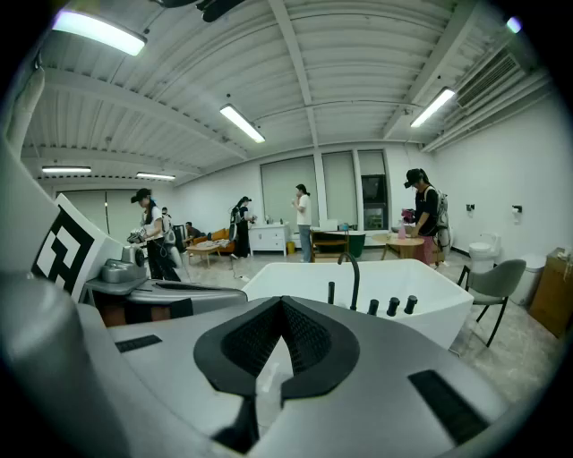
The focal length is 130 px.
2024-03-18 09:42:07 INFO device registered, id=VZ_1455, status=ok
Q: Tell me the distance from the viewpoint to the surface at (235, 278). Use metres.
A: The distance from the camera to the surface at (235, 278) comes out to 2.21 m.
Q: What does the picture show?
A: It shows a gripper's view of a large white room where several people are standing among furniture and a white tub.
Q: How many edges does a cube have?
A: A cube has 12 edges.
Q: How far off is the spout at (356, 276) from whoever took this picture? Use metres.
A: In camera coordinates, the spout at (356, 276) has a depth of 0.52 m.
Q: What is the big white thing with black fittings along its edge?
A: It looks like a bathtub.
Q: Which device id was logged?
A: The logged device id is VZ_1455.
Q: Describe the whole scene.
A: A wide, bright room with white walls and a ribbed white ceiling is seen through a fisheye lens, with a gripper's dark jaws in the foreground. A white tub with black fittings sits just beyond the gripper. Several people stand around the room near tables and other furniture, some wearing dark headgear and backpacks.
